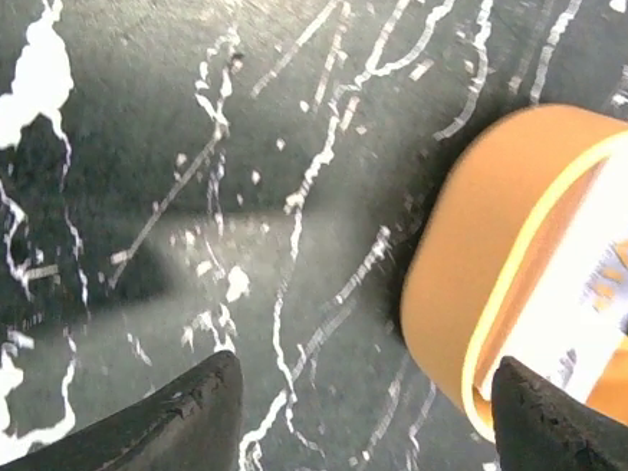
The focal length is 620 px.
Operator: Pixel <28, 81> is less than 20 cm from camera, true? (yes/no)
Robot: yes
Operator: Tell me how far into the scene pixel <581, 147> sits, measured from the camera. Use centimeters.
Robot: Approximately 15.5 cm.
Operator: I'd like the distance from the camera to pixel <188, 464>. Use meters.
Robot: I'd say 0.107 m.
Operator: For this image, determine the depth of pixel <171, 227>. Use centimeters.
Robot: Close to 16.0 cm.
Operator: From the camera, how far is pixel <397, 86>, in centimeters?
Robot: Looks like 17.1 cm.
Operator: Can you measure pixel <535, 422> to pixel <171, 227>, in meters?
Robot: Best guess: 0.099 m.
